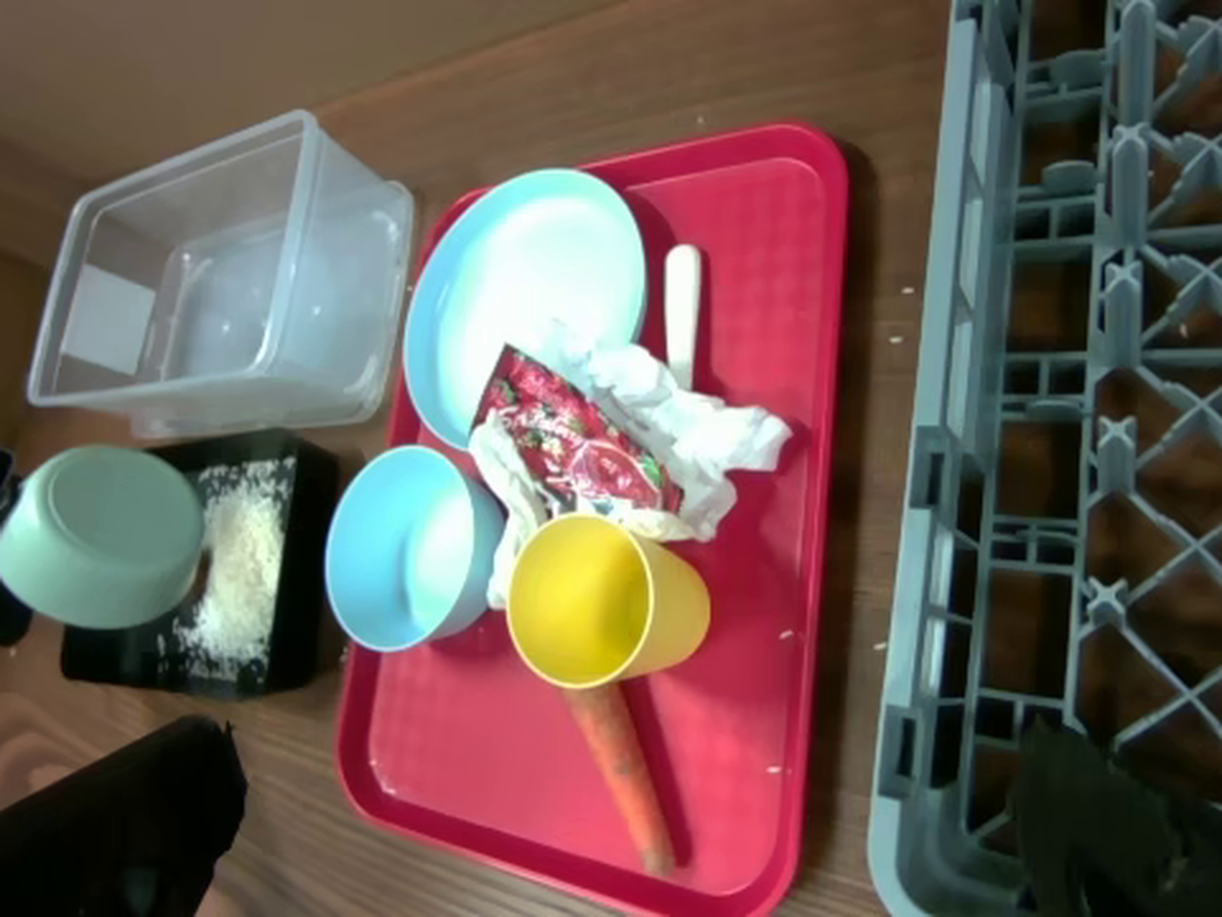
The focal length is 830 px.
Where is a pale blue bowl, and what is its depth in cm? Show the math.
Location: (416, 526)
Opposite edges: (389, 650), (433, 451)
Apparent size = sqrt((433 - 389)^2 + (650 - 451)^2) = 204 px
Physical size: about 11.8 cm
Distance = focal length * physical size / apparent size = 830 * 11.8 / 204 = 48.0 cm
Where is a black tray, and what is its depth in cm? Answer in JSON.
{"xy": [110, 658], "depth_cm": 62.8}
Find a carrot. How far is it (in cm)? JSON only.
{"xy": [604, 737], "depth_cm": 40.2}
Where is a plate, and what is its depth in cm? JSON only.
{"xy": [535, 266], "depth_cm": 52.5}
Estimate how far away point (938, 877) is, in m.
0.282
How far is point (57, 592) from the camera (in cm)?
45.7
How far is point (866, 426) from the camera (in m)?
0.396
